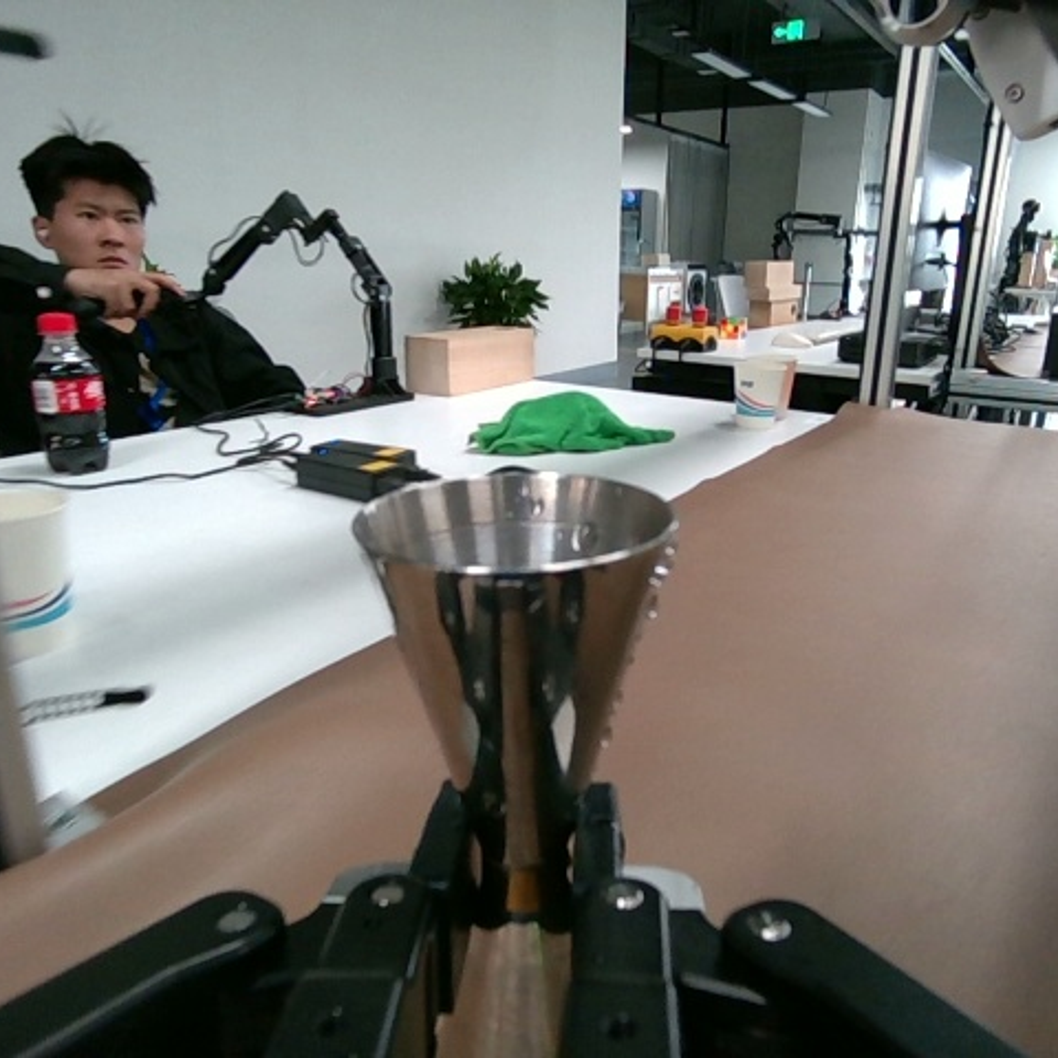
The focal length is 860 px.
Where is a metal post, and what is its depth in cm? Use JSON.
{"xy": [909, 133], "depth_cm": 112.9}
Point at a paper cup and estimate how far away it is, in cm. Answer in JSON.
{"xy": [23, 519], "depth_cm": 47.3}
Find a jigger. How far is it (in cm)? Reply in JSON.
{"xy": [521, 578], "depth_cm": 11.1}
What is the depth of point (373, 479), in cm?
79.1
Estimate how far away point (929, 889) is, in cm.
30.7
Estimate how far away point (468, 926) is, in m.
0.143
